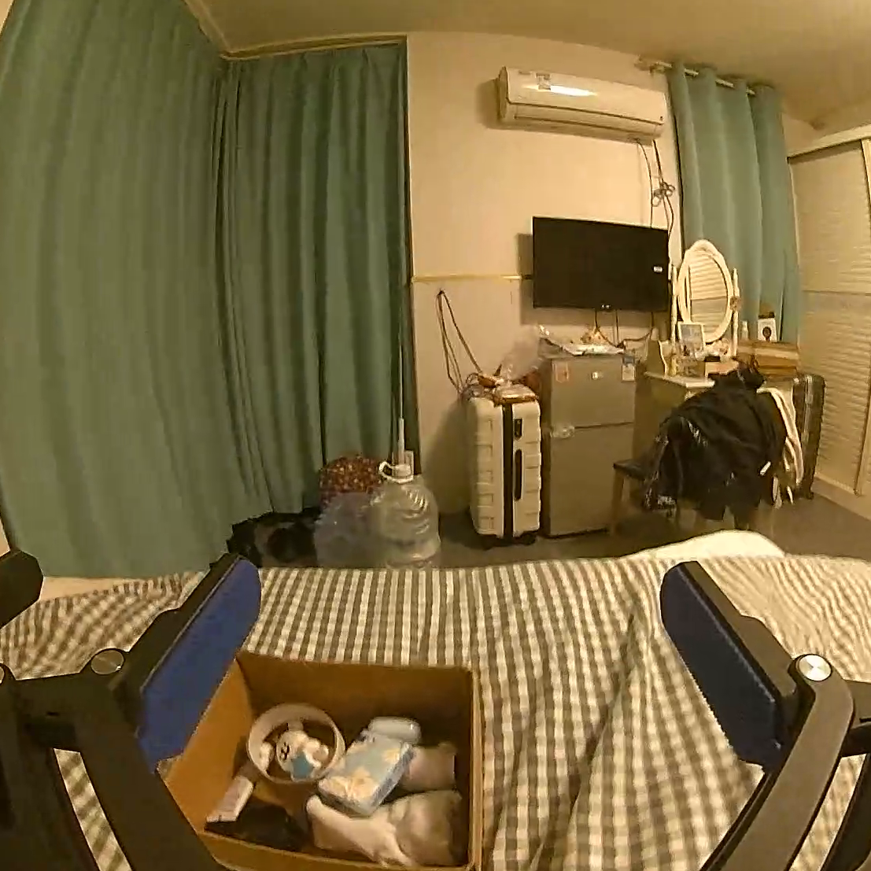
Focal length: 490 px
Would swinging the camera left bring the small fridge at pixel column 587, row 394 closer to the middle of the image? no
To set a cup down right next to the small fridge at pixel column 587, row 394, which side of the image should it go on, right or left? right
